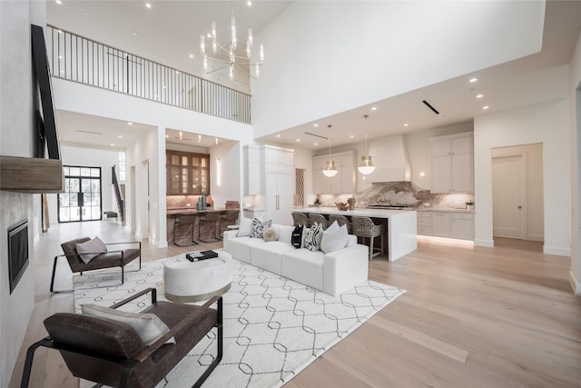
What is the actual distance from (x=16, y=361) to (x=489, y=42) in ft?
21.6

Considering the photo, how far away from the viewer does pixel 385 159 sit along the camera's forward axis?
311 inches

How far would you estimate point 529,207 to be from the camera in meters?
6.77

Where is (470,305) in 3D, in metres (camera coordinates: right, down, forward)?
(2.16, 1.34, 2.89)

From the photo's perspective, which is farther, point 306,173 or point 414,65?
point 306,173

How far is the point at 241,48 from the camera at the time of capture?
916 centimetres

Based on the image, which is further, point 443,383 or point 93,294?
point 93,294

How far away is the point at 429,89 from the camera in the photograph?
14.5ft

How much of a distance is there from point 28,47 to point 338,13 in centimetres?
564

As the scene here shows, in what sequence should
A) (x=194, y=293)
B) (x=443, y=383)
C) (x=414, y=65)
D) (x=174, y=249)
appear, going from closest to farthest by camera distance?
(x=443, y=383) → (x=194, y=293) → (x=414, y=65) → (x=174, y=249)

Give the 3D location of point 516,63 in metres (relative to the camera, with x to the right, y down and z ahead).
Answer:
(3.31, -1.92, 3.55)

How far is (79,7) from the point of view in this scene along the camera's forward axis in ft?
21.7

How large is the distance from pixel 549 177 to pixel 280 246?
5.83 meters

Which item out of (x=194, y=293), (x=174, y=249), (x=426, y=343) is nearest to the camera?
(x=426, y=343)

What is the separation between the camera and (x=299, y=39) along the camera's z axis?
6.68 metres

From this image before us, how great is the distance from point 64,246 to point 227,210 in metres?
4.18

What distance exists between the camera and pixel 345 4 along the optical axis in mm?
5480

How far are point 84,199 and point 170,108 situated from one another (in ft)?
35.2

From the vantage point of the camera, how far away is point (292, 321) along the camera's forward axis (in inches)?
100

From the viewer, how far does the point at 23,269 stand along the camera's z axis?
2256mm

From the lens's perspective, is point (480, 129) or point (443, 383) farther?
point (480, 129)

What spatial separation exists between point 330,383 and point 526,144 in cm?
666

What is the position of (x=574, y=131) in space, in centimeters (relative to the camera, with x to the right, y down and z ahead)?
(378, -83, 321)
